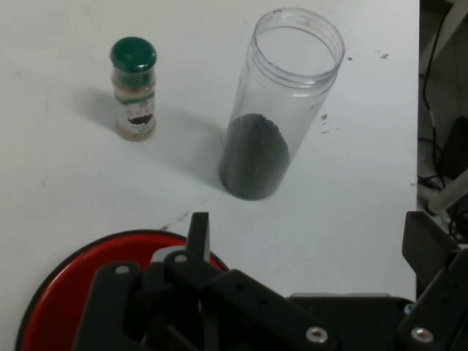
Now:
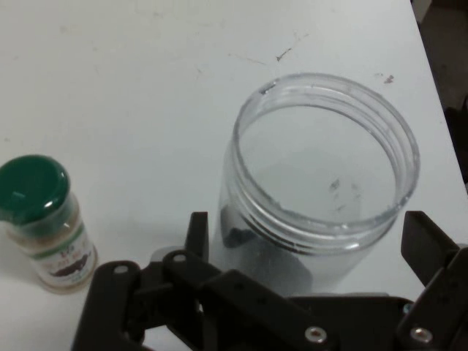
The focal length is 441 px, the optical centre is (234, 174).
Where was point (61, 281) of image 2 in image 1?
[132, 128]
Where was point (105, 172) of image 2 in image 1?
[168, 75]
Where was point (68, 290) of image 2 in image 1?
[134, 138]
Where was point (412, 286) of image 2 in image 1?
[356, 189]
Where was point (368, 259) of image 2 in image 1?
[332, 167]
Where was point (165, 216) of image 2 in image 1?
[202, 111]
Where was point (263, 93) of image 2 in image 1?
[274, 13]
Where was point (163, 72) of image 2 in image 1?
[220, 18]
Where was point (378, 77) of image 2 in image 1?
[377, 52]
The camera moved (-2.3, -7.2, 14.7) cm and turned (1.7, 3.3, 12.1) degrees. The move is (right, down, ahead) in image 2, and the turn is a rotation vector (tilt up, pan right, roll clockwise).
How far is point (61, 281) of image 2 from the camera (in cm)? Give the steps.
In image 1: (132, 128)
Lens distortion: small
Corrected for the turn = (132, 128) rotated by (-1.7, -3.3, -12.1) degrees = (99, 166)
Shift in y = 166 - 281 = -115 px
Pixels from centre = 166 - 174 = -8 px
Depth = (focal length * move down - pixels from centre * move ahead) / shift = (441 * (-7.2) - (-8) * 14.7) / (-115) = (-3175.2 - (-117.6)) / (-115) = -3057.6 / (-115) = 26.6 cm
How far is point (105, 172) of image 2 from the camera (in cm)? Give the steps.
In image 1: (168, 75)
Lens distortion: small
Corrected for the turn = (168, 75) rotated by (-1.7, -3.3, -12.1) degrees = (124, 106)
Shift in y = 106 - 172 = -66 px
Pixels from centre = 106 - 174 = -68 px
Depth = (focal length * move down - pixels from centre * move ahead) / shift = (441 * (-7.2) - (-68) * 14.7) / (-66) = (-3175.2 - (-999.6)) / (-66) = -2175.6 / (-66) = 33.0 cm
